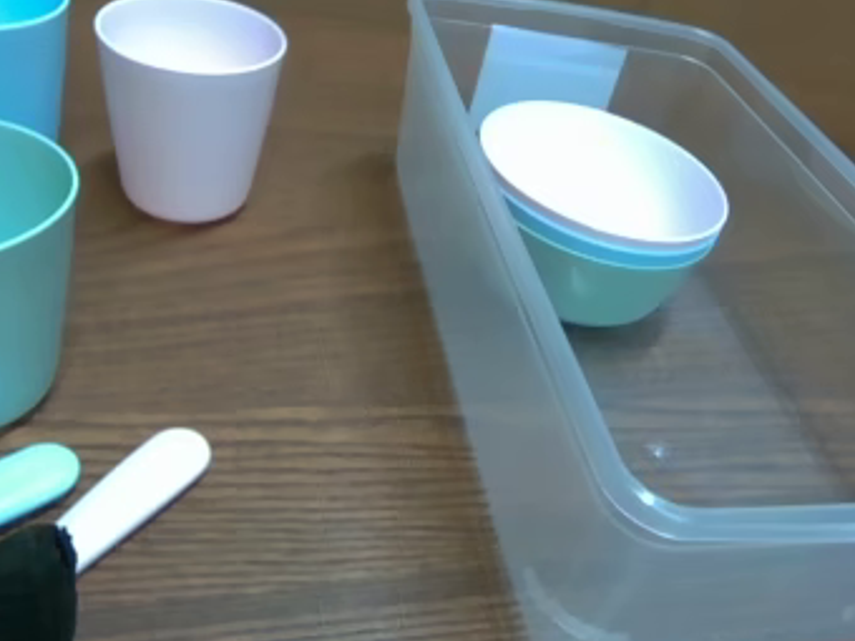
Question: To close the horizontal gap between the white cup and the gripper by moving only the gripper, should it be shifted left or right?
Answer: left

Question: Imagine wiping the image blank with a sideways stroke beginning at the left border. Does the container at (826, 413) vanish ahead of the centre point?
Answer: no

